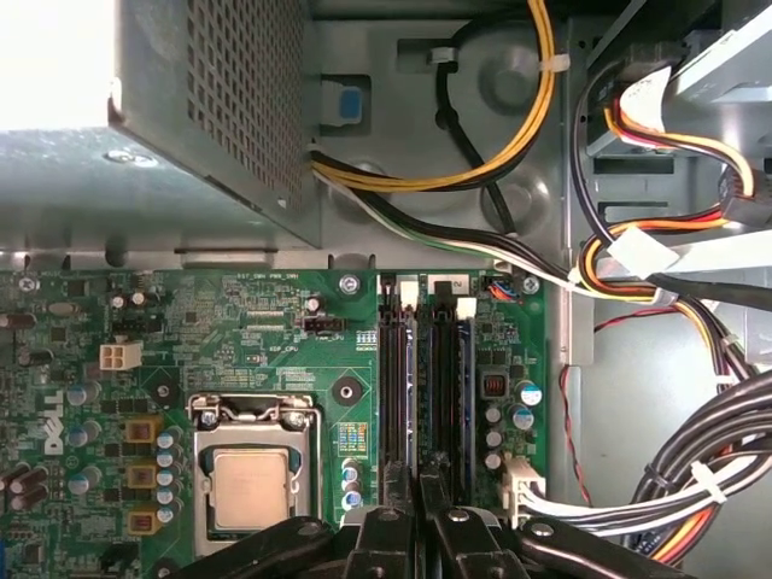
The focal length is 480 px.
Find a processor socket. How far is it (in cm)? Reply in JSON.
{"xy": [250, 483], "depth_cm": 18.8}
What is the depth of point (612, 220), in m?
0.196
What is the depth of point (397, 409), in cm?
17.6
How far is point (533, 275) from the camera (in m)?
0.191
